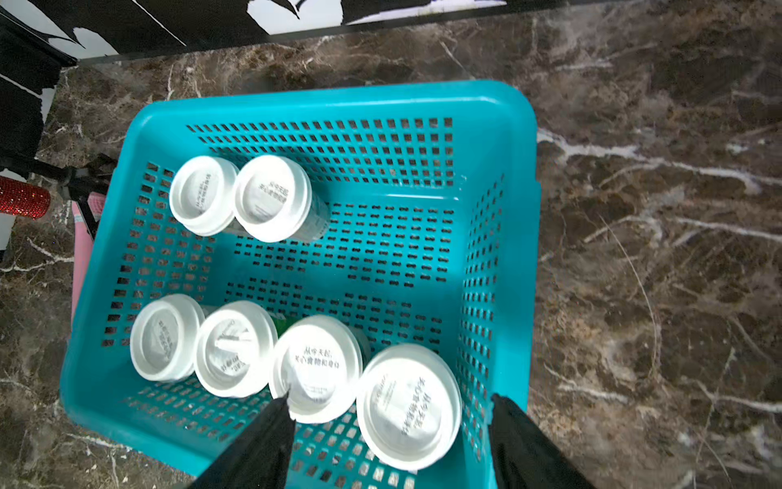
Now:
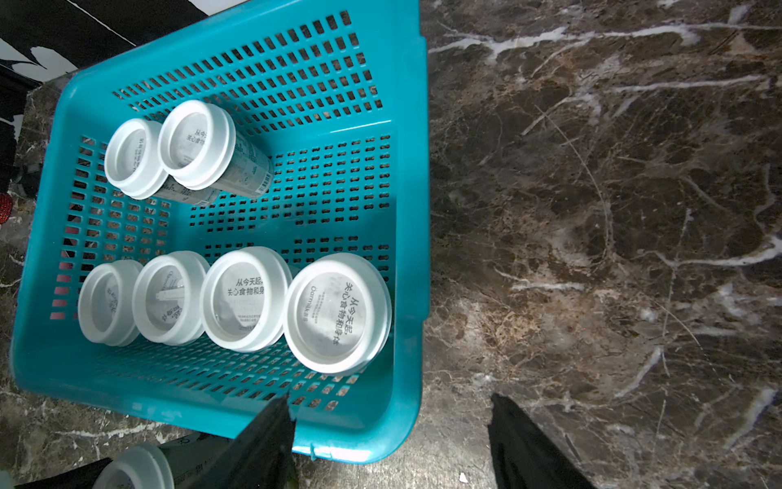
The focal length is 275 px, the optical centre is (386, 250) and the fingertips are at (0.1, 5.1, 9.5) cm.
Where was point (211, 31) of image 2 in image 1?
[310, 104]
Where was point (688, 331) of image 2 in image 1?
[720, 462]
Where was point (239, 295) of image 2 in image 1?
[306, 363]
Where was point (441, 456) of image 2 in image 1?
out of view
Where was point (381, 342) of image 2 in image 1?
[449, 445]
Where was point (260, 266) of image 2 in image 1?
[334, 343]
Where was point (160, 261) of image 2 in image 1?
[226, 312]
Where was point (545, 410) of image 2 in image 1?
out of view
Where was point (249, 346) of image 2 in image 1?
[315, 420]
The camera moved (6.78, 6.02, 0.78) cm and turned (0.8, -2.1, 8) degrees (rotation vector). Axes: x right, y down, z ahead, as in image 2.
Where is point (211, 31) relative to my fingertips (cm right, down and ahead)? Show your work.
Same point in image 1: (310, 104)
Lens distortion: small
Without the rotation = (310, 104) rotated by (-0.8, 2.1, -8) degrees = (302, 121)
Shift in x = 302 - 211 = 91 px
Pixels from centre = 302 - 386 = -84 px
Depth = (focal length * move right - pixels from centre * move ahead) / shift = (275 * 6.78 - (-84) * 0.78) / 91 = (1864.5 - (-65.52)) / 91 = 1930.02 / 91 = 21.2 cm
Right of the camera: about -13.6 cm
Down from the camera: about -15.9 cm
From the fingertips = (right, down, depth) - fingertips = (-13.6, -15.9, 21.2) - (0.1, 5.1, 9.5) = (-13.7, -21.0, 11.7) cm
Between the fingers? no
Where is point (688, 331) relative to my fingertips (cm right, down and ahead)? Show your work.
Same point in image 1: (720, 462)
Lens distortion: small, but non-square pixels can throw off triangulation
Estimated depth: about 17.8 cm
Right of the camera: about 19.7 cm
Down from the camera: about 4.8 cm
From the fingertips = (right, down, depth) - fingertips = (19.7, 4.8, 17.8) - (0.1, 5.1, 9.5) = (19.6, -0.3, 8.3) cm
Between the fingers? no
